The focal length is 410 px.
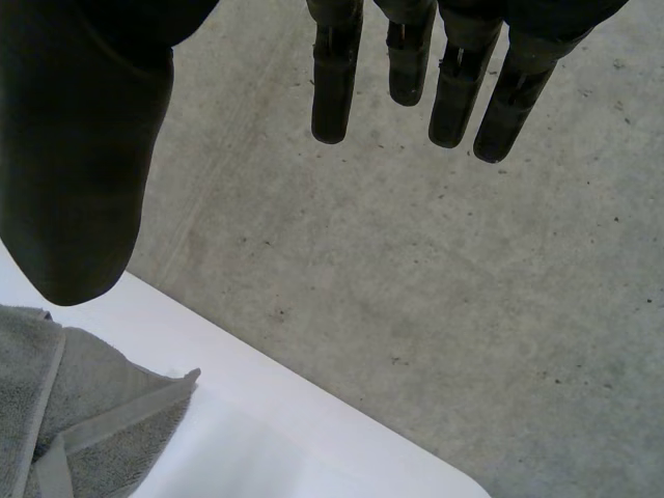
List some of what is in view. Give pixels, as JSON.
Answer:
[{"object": "towel", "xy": [74, 406]}]

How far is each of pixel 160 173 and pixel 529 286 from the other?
62.1cm

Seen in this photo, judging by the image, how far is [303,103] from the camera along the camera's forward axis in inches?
25.25

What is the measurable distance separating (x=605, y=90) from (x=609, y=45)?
63 millimetres

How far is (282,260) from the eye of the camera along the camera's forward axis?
67.1 cm

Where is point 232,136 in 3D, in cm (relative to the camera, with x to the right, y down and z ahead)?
(-15.4, -17.6, 66.0)

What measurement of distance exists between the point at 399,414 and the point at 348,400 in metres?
0.088

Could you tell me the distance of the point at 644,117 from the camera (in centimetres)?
58.0

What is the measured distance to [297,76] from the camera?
2.092ft

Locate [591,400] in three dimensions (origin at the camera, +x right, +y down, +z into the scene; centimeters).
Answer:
(41.0, 24.2, 62.9)

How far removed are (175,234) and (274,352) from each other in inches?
10.18

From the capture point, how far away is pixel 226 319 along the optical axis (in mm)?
693

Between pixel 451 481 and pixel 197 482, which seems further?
pixel 451 481

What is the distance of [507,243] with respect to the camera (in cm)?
62.3

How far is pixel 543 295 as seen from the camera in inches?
24.54

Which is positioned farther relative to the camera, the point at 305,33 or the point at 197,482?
the point at 305,33

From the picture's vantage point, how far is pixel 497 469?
661 millimetres
